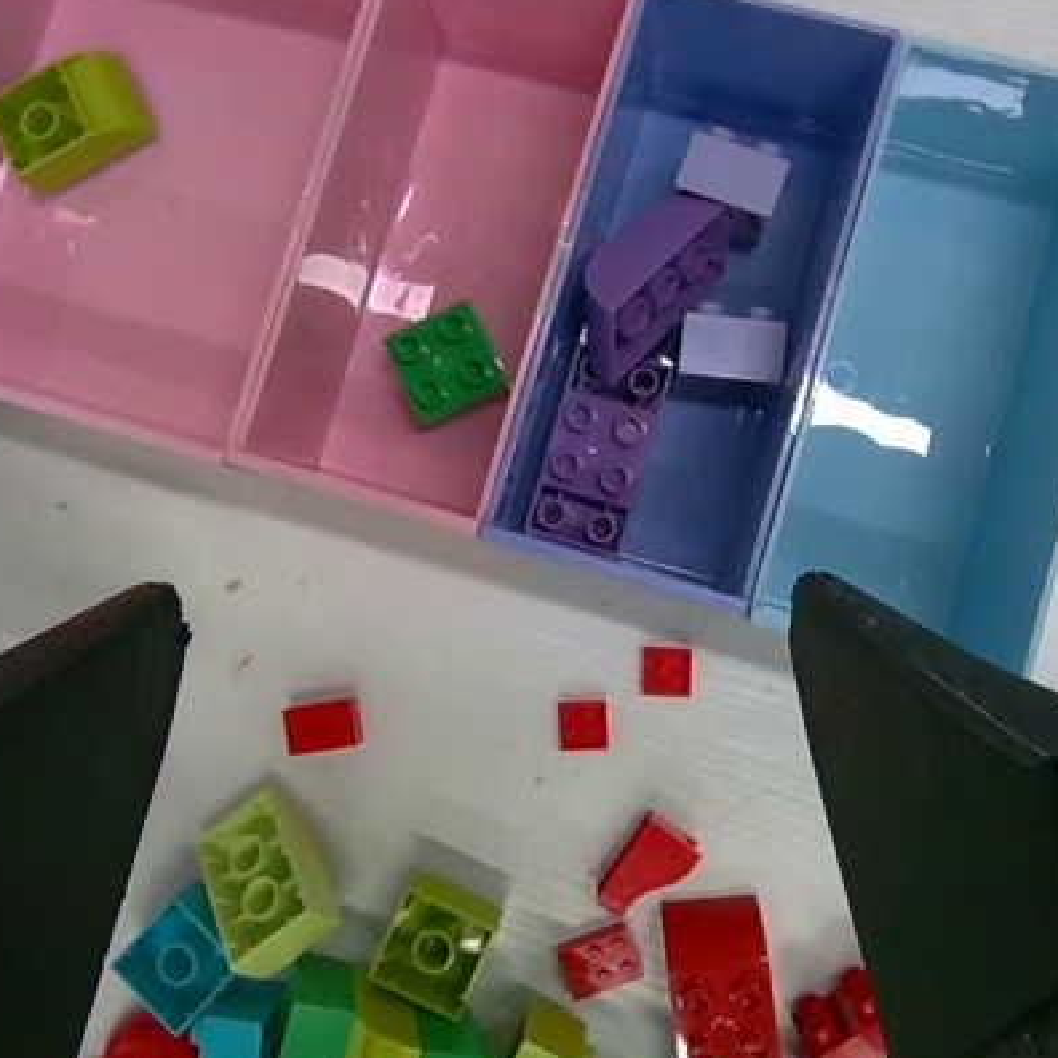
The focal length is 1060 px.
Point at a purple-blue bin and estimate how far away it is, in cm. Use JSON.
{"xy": [794, 391], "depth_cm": 28.6}
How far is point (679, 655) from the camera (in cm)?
34.7
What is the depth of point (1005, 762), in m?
0.083
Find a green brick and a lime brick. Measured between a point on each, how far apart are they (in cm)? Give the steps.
Green brick: pixel (450, 362), depth ≈ 34.2 cm
Lime brick: pixel (68, 113), depth ≈ 36.6 cm
Difference in the image plane ≈ 16.2 cm
Depth difference = 36.6 - 34.2 = 2.4 cm
Total distance = √(difference in the image plane² + depth difference²) = √(16.2² + 2.4²) = 16.4 cm
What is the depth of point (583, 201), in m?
0.293
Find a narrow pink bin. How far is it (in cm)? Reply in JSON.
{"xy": [329, 391], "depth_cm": 35.5}
